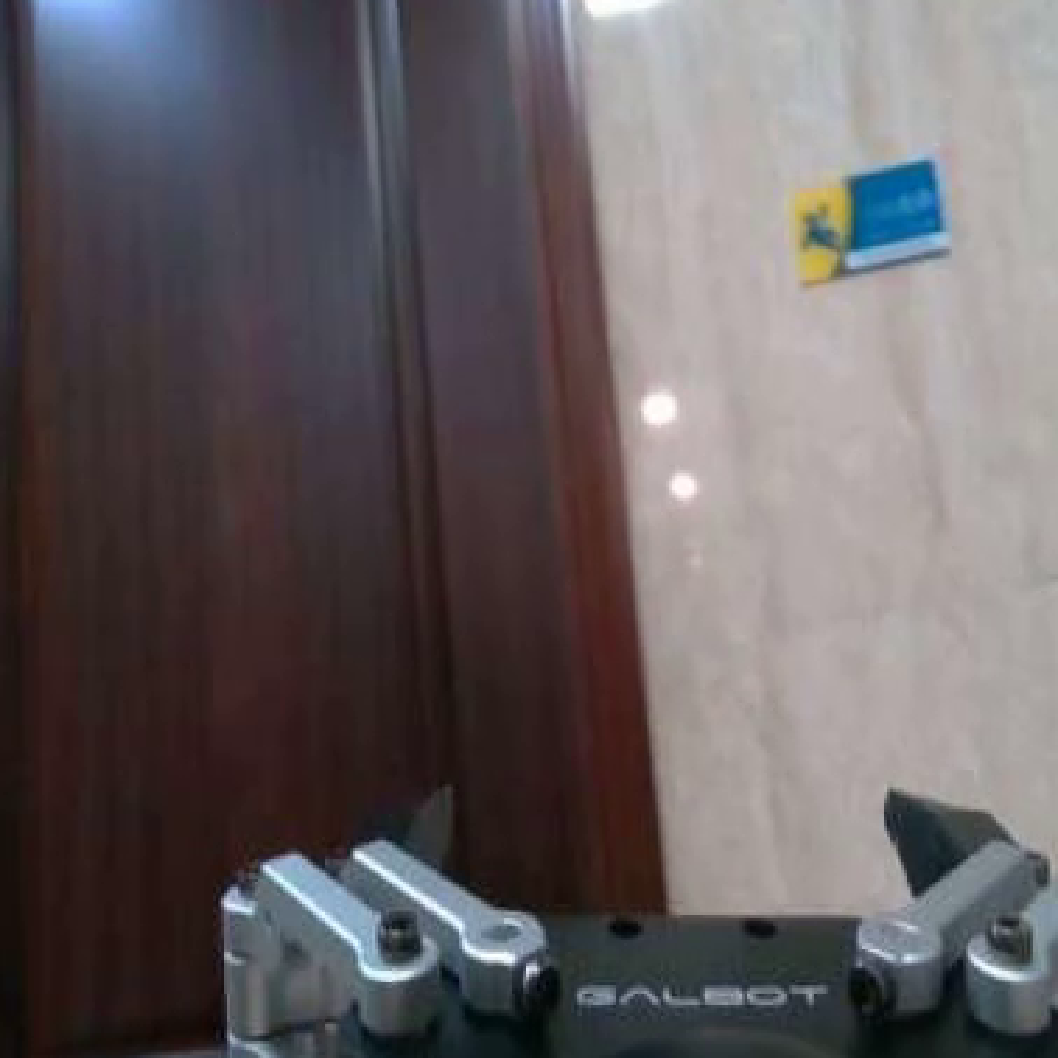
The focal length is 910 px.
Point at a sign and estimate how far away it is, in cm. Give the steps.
Pixel: (880, 219)
Endpoints: (795, 240), (942, 204)
Size in the image = sqrt((942 - 795)^2 + (240 - 204)^2) = 151 px
Actual size ≈ 12.3 cm
Depth = focal length * actual size / size in the image = 910 * 12.3 / 151 = 74.1 cm
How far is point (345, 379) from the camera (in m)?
0.884
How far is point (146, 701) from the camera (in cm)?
86.0
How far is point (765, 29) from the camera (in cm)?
78.0
